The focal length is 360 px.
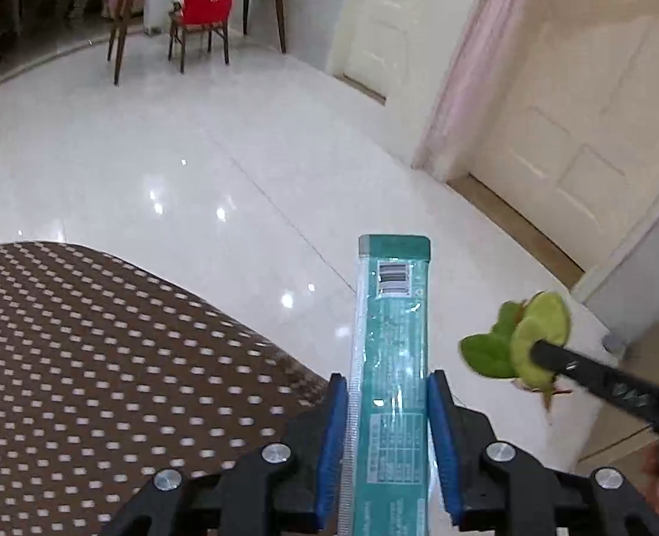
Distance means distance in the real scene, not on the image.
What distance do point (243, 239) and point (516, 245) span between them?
117.6 centimetres

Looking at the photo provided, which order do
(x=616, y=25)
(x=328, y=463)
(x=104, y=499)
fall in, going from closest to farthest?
1. (x=328, y=463)
2. (x=104, y=499)
3. (x=616, y=25)

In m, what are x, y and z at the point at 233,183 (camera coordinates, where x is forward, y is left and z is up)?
(1.432, 0.400, 0.346)

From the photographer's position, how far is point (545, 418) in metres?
0.933

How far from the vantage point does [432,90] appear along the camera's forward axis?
144.8 cm

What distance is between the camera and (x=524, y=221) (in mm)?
1653

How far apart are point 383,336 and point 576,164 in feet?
5.572

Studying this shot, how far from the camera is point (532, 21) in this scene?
1.123 m

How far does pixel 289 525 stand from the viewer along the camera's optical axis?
64 mm

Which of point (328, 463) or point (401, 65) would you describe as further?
point (401, 65)

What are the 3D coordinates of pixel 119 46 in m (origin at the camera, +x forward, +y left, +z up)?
(1.894, 1.539, 1.557)

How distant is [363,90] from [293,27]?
954 mm

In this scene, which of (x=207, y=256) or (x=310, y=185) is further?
(x=310, y=185)

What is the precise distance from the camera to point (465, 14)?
3.754 ft

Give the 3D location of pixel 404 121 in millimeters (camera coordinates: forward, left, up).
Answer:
(1651, -346, 721)

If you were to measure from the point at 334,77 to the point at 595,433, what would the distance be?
2745mm

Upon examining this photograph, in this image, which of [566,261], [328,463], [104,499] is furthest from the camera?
[566,261]

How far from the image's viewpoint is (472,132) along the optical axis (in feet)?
5.137

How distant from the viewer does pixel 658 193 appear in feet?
2.988

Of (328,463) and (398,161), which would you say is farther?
(398,161)

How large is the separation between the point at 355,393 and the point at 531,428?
1.087 meters

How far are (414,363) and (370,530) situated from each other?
0.184 feet

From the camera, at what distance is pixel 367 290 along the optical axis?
13.1cm
